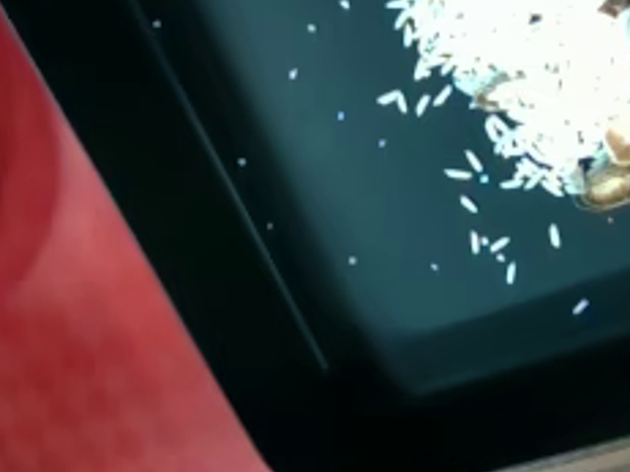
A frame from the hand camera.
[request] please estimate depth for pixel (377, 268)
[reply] ~10.3 inches
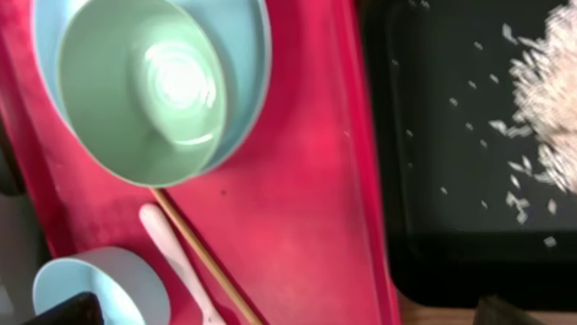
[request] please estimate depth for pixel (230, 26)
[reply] ~10.1 inches
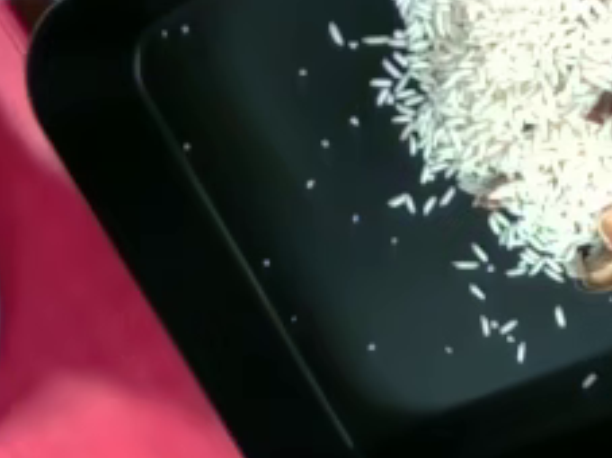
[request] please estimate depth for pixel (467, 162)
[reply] ~9.6 inches
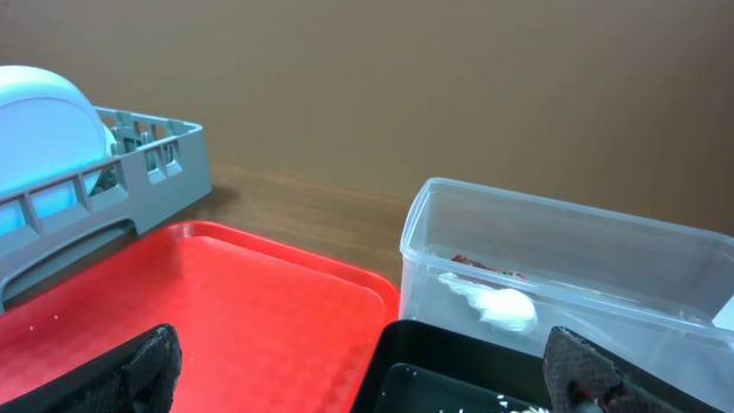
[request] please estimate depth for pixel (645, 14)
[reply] ~17.9 inches
